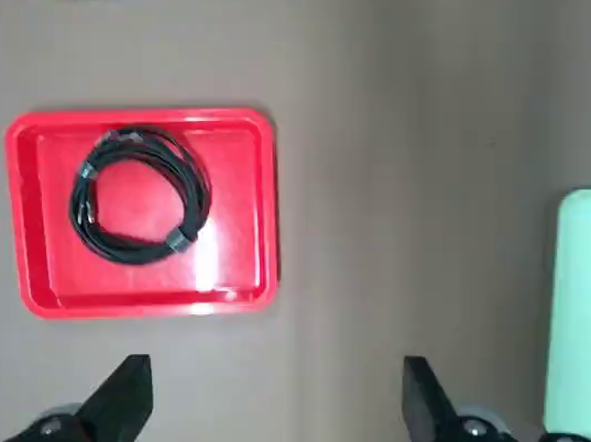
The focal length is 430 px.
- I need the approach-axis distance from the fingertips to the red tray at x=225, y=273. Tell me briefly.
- 0.424 metres along the approach axis.
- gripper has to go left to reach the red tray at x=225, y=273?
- yes
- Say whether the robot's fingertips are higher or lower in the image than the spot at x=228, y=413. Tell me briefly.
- In the image, the robot's fingertips appear higher than the spot at x=228, y=413.
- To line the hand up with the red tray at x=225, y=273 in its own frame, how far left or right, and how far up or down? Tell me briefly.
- Move the gripper 0.107 metres left and 0.072 metres down.
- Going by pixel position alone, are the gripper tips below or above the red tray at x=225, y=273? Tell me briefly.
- The gripper tips appear below the red tray at x=225, y=273 in the image.
